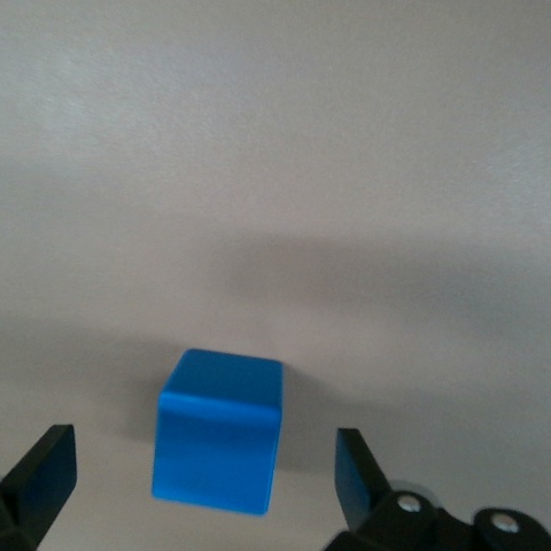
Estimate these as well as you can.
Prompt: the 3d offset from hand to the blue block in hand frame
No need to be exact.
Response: 0 cm right / 1 cm up / 0 cm forward

